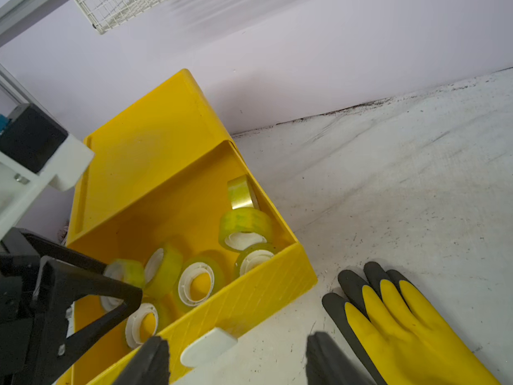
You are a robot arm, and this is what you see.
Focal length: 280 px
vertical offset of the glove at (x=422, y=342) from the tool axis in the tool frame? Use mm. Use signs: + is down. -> 156
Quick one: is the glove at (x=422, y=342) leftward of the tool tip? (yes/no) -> No
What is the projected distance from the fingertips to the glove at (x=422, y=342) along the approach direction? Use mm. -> 118
